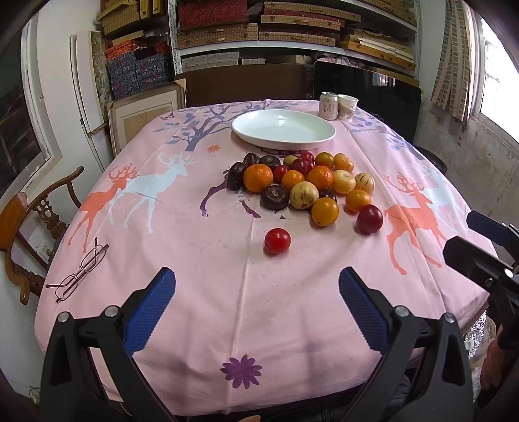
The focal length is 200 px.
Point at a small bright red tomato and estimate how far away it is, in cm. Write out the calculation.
Pixel: (278, 238)
Edges: (264, 241), (290, 241)
Apparent size = 290 - 264 = 26 px
Real size ≈ 3.0 cm
Distance = focal length · real size / apparent size = 200 · 3.0 / 26 = 23.1 cm
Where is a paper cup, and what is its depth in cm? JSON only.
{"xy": [346, 103], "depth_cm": 53.0}
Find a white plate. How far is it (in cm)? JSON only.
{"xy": [274, 129], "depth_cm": 49.0}
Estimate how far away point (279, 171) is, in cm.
32.5
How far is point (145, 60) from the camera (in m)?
0.967
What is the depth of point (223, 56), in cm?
102.6
